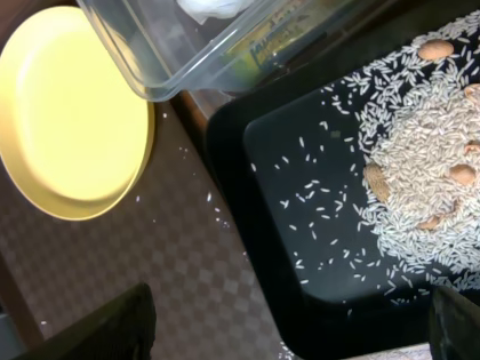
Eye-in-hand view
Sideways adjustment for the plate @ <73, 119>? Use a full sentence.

The left-right offset of the plate @ <73, 119> with respect to the end effector is 20.0 centimetres to the left.

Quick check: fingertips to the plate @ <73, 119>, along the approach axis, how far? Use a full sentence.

In the gripper's forward direction, the gap from the tips to the plate @ <73, 119> measures 26.2 centimetres.

